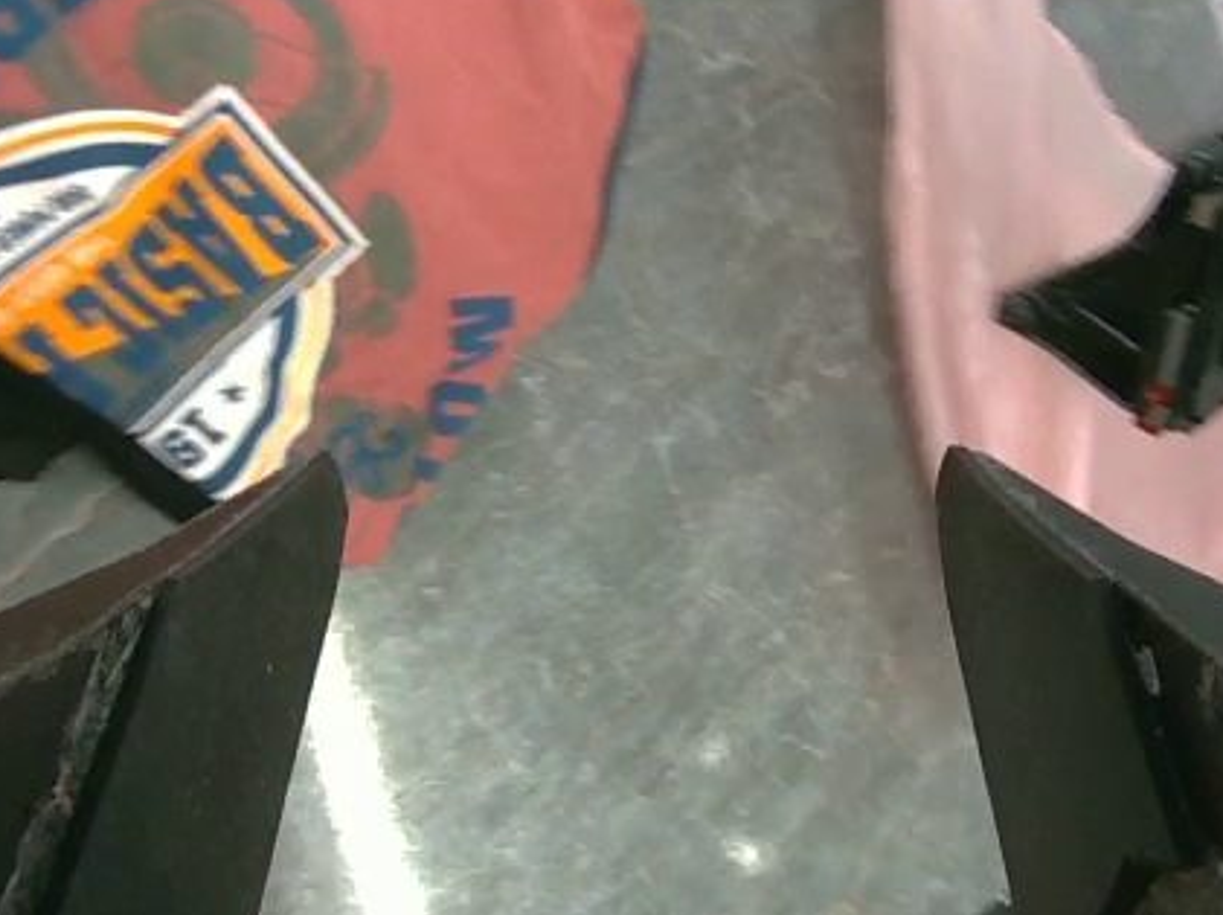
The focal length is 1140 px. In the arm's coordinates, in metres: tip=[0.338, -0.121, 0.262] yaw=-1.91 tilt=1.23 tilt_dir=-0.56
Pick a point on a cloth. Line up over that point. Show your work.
Cloth: at (228, 13)
Going straight down, the gripper lands at: (217, 586)
Offset right in the image ≈ -0.028 m
Offset up in the image ≈ 0.154 m
Image right, in the arm's axes = (cos(yaw), sin(yaw)) = (cos(-1.91), sin(-1.91)) = (-0.333, -0.943)
Image up, in the arm's axes = (-sin(yaw), cos(yaw)) = (0.943, -0.333)
Move = offset right × image right + offset up × image up = -0.028 × (-0.333, -0.943) + 0.154 × (0.943, -0.333) = (0.155, -0.025) m
Target = tip + move = (0.338, -0.121) + (0.155, -0.025) = (0.493, -0.146) m
Distance to move = √(0.155² + (-0.025)²) = 0.157 m
Lined up already (within 0.02 m)? 0.157 ≥ 0.02, so no
